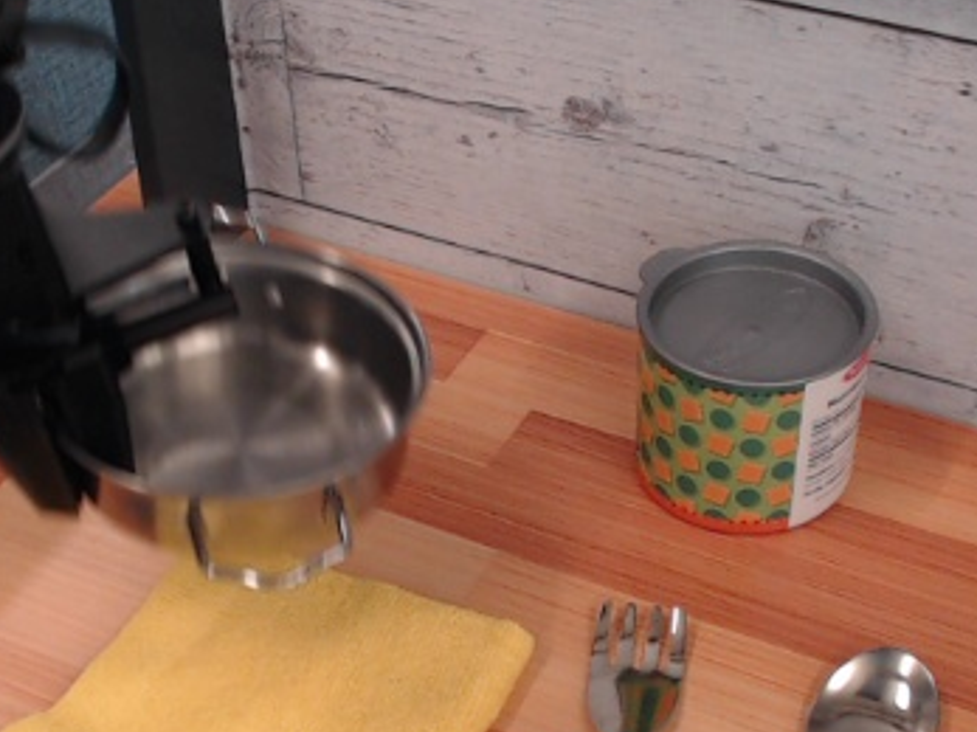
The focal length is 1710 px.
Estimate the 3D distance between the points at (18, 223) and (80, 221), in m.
0.04
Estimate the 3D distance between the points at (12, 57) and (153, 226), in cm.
6.1
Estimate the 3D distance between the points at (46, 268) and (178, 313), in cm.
4.1
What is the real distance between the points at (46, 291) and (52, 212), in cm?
3.2
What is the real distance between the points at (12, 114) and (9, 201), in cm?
1.9
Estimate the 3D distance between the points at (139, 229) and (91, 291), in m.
0.02
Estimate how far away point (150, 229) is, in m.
0.40
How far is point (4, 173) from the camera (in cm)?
35.6
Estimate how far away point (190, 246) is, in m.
0.41
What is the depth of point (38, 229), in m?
0.38
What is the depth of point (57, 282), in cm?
38.8
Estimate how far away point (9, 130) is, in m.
0.36
